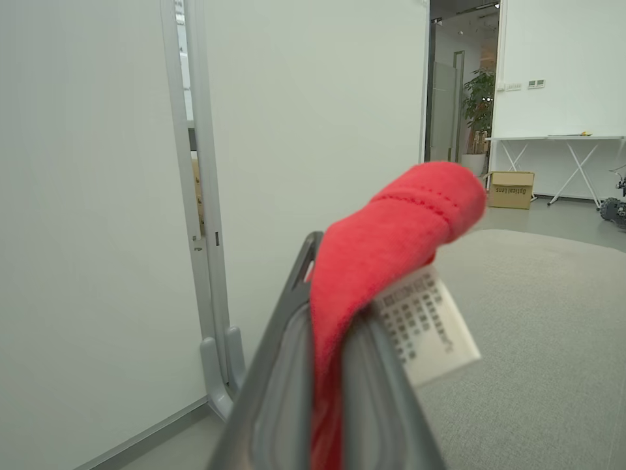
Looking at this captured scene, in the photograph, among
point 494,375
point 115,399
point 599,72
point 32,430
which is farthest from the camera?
point 599,72

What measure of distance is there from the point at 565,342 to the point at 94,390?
88.6 centimetres

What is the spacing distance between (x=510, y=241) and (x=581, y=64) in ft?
10.120

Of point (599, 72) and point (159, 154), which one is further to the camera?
point (599, 72)

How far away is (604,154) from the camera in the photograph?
9.708ft

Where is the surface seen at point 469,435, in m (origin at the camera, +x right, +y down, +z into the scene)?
(0.192, 0.246, 0.388)

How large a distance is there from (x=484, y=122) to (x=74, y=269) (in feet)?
17.194

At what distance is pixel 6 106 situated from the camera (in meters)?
0.471

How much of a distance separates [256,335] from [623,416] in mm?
762

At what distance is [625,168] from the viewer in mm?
2802

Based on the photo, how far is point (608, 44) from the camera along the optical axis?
2.654 metres

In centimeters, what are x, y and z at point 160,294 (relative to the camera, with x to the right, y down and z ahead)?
(-33.1, 12.9, 70.2)

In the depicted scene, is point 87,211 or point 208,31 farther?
point 208,31

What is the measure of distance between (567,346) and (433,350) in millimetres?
623

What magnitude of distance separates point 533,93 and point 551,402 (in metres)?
3.831

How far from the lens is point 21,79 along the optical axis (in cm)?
47.7

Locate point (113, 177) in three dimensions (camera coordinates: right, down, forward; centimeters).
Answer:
(-37.5, -10.8, 59.8)

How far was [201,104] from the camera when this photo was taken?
2.249ft

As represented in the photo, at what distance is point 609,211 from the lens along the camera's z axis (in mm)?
2565

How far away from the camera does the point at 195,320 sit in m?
0.772

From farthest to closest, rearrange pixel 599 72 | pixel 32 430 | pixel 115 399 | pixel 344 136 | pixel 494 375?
pixel 599 72 → pixel 344 136 → pixel 115 399 → pixel 32 430 → pixel 494 375

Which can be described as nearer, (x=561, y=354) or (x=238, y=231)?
(x=561, y=354)

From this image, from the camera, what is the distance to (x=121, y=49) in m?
0.564
